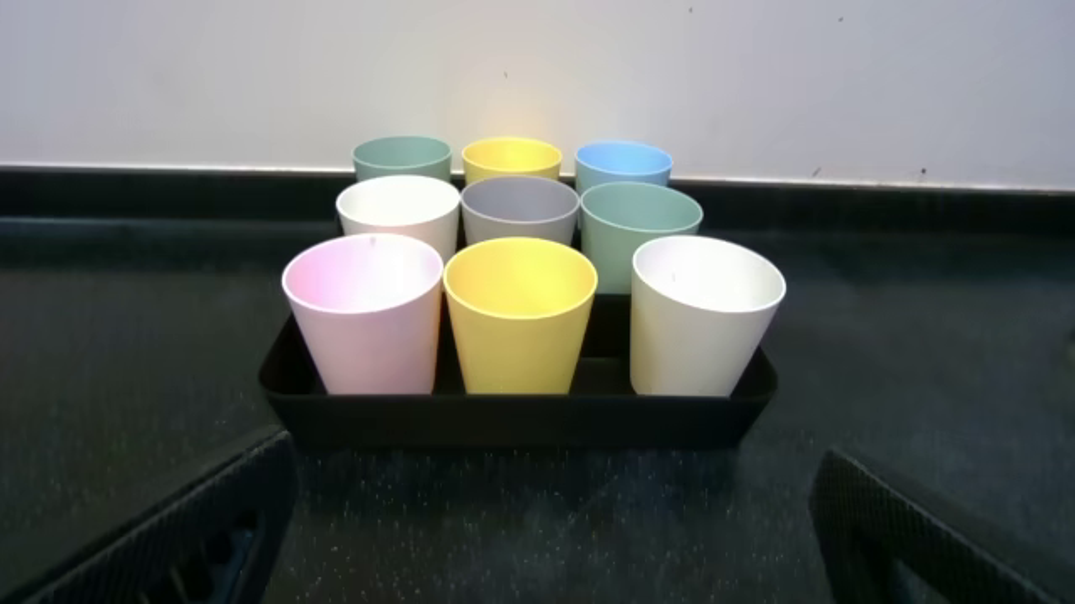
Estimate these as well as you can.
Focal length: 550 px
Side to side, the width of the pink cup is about 0.064 m.
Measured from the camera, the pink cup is 0.229 m away.
